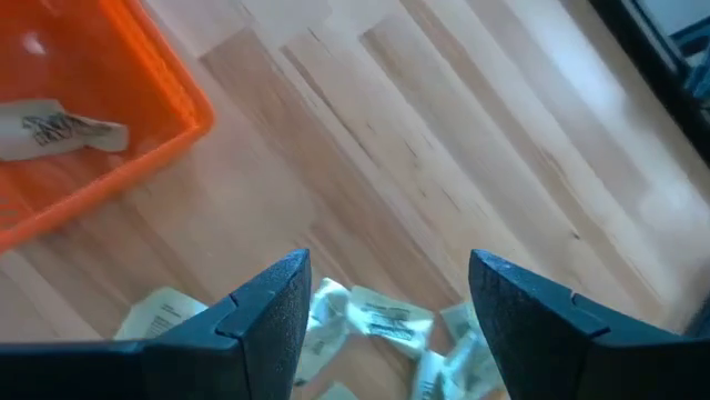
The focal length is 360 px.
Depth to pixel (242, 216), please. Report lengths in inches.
8.2 in
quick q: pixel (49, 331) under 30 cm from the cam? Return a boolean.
true
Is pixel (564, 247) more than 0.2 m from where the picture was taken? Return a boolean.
true
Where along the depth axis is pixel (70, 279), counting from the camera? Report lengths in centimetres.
18.4 cm
